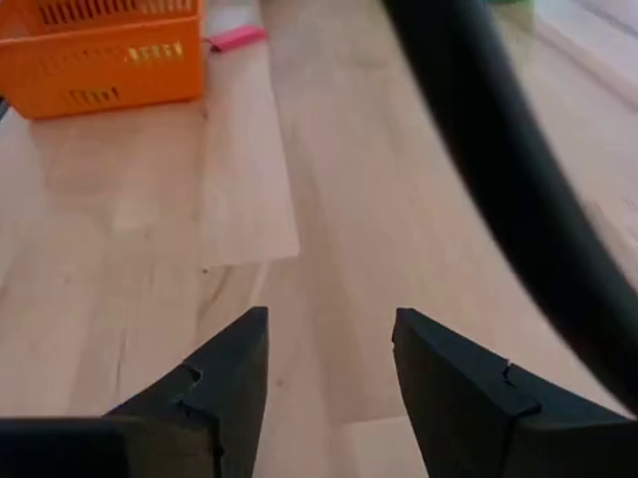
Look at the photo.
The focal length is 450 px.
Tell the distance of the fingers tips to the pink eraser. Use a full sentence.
The gap between the jaw tips and the pink eraser is about 33.1 cm.
